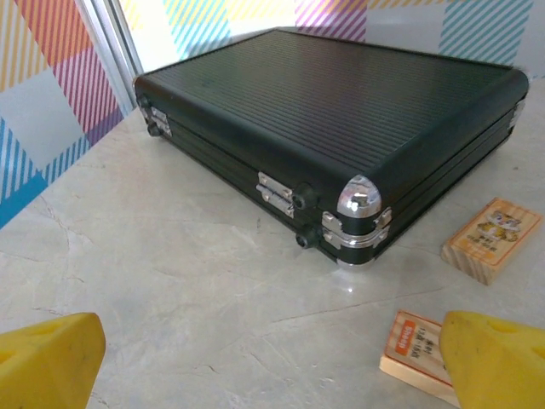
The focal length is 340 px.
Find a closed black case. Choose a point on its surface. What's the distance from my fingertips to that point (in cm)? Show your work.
Where the fingertips would meet: pixel (270, 332), depth ≈ 9.3 cm
Closed black case: pixel (341, 119), depth ≈ 21.7 cm
Ahead = object depth - fingertip depth = 21.7 - 9.3 = 12.4 cm
Right of the fingertips ≈ 4.7 cm
Down from the fingertips ≈ -9.1 cm
Distance = √(ahead² + right² + down²) = √(12.4² + 4.7² + (-9.1)²) = 16.1 cm
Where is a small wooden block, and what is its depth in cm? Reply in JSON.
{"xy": [413, 345], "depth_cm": 15.3}
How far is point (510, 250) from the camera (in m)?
0.190
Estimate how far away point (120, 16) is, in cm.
45.9
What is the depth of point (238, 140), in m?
0.225
